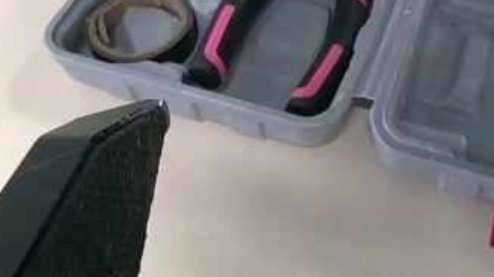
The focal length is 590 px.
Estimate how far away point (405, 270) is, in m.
0.188
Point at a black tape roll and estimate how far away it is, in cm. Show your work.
Location: (106, 18)
Edge pixels: (86, 25), (196, 25)
Apparent span = 196 − 86 = 110 px
Actual span ≈ 4.5 cm
Depth = focal length × actual span ÷ apparent span = 590 × 4.5 ÷ 110 = 24.1 cm
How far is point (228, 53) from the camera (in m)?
0.230
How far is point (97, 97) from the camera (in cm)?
22.9
